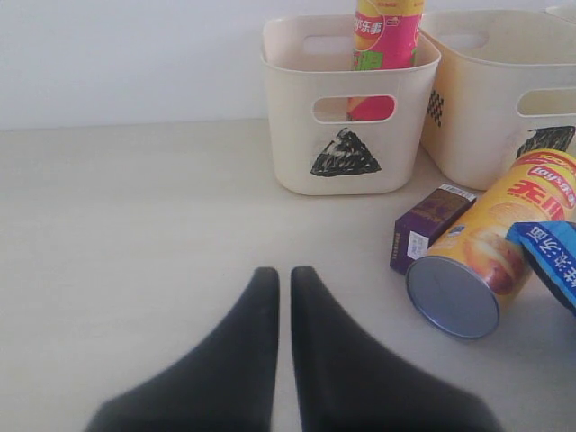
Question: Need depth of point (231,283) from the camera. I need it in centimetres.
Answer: The depth is 38.4 centimetres.

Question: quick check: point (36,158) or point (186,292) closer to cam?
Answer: Going with point (186,292).

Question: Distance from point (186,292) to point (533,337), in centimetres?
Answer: I'd say 27.2 centimetres.

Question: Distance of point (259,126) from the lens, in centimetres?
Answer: Its depth is about 66.1 centimetres.

